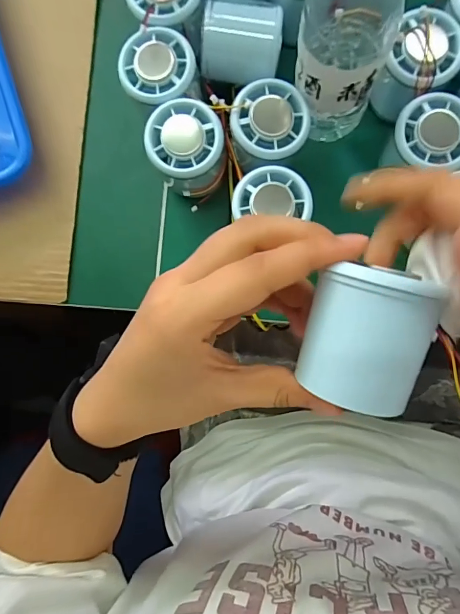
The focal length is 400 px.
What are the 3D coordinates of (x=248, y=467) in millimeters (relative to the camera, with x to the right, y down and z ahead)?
(21, 174, 424)

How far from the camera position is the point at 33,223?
14.00 inches

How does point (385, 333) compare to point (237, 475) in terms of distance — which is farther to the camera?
point (237, 475)

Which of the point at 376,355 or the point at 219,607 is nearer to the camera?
the point at 376,355

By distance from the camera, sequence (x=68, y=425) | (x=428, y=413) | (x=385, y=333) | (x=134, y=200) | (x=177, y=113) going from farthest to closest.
(x=428, y=413), (x=134, y=200), (x=177, y=113), (x=68, y=425), (x=385, y=333)

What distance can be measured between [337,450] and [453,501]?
116 mm

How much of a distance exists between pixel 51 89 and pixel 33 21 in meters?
0.065

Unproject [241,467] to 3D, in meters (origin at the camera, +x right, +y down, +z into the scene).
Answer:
(0.013, 0.174, 0.426)

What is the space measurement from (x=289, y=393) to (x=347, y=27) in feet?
0.860

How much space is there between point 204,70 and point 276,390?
0.886 ft

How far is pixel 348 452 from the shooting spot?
1.372 ft

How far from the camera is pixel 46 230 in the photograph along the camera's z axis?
0.356 metres

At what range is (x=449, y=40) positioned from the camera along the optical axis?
0.294 metres

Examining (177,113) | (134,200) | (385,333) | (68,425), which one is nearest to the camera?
(385,333)

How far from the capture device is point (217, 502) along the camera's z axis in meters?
0.406

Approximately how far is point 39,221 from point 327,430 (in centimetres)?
35.7

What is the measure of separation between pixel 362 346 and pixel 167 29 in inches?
11.10

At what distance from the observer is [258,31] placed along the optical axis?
0.306 metres

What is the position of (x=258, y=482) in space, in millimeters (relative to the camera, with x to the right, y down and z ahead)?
(29, 180, 403)

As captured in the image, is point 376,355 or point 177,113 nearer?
point 376,355

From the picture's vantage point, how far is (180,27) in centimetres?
32.3

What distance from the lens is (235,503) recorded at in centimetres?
39.8

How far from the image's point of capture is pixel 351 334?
0.156 m
